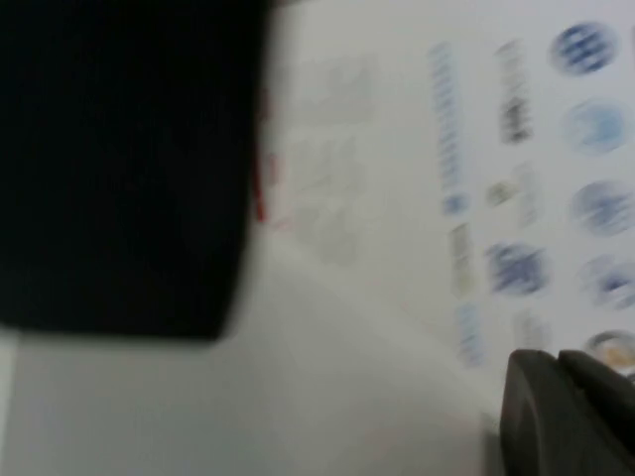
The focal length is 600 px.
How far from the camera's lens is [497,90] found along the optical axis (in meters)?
0.228

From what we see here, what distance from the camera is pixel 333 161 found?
0.272 m

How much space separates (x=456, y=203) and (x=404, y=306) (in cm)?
4.9

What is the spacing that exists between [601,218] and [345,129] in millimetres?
112

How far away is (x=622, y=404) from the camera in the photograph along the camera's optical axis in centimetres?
8.9

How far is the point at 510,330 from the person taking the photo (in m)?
0.229

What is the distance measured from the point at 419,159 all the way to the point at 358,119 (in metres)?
0.035

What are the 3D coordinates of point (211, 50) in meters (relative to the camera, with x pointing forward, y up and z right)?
(0.290, 0.094, -0.049)

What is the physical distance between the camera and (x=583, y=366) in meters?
0.103

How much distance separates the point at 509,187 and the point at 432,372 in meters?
0.081

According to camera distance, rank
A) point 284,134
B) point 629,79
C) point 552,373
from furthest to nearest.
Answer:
point 284,134 > point 629,79 > point 552,373

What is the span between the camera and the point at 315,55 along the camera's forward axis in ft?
0.907

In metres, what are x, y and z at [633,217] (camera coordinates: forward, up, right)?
(0.202, 0.009, 0.107)

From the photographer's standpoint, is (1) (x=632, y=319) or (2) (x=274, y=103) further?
(2) (x=274, y=103)

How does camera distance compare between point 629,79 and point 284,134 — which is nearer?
point 629,79

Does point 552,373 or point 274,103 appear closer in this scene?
point 552,373

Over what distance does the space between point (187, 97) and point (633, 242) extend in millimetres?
206

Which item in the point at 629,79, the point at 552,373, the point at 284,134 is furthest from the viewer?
the point at 284,134

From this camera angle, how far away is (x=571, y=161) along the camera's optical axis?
0.213 meters

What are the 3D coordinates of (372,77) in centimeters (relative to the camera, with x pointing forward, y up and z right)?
(25.9, 7.2, 2.5)

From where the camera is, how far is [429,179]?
246mm

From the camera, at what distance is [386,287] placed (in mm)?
259

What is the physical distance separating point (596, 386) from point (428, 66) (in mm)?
177
